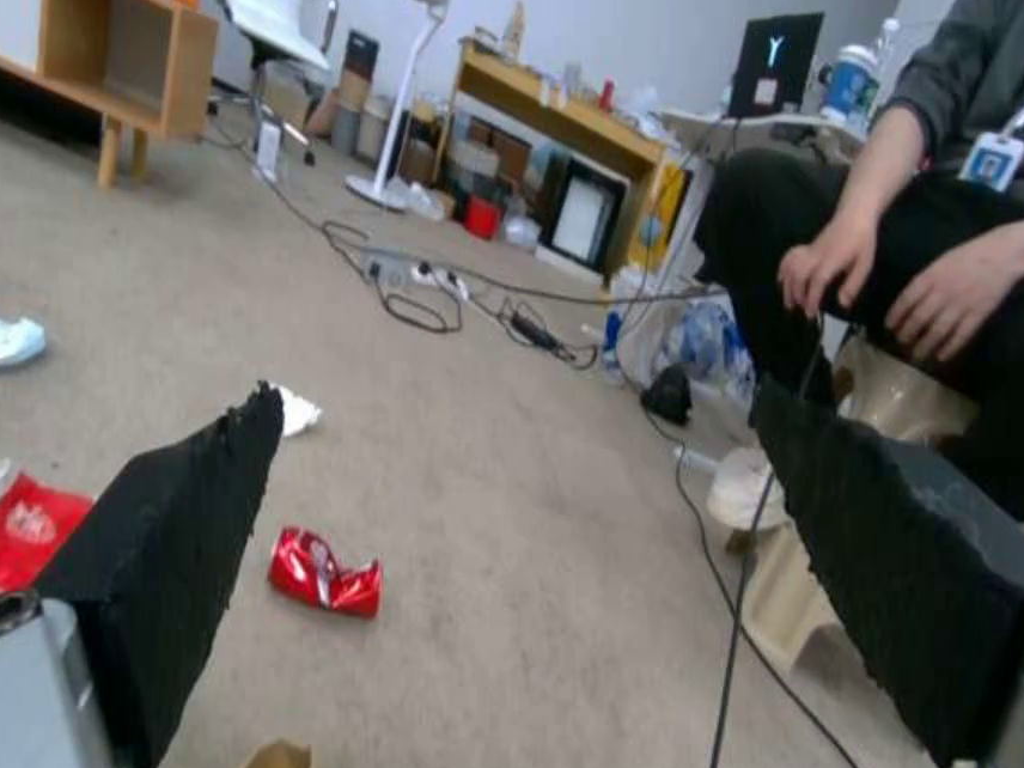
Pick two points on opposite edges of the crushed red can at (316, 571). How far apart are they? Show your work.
Actual size ≈ 12.4 cm
Edges: (274, 553), (380, 598)
Size in pixels = √((380 - 274)² + (598 - 553)²) = 115 px
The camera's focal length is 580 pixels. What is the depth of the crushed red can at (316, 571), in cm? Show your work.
Depth = focal length × actual size / size in pixels = 580 × 12.4 / 115 = 62.5 cm
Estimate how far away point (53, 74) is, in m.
1.437
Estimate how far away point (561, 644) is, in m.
0.804
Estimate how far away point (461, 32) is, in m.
3.932
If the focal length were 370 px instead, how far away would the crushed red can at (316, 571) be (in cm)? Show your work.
Depth = focal length × actual size / size in pixels = 370 × 12.4 / 115 = 39.9 cm
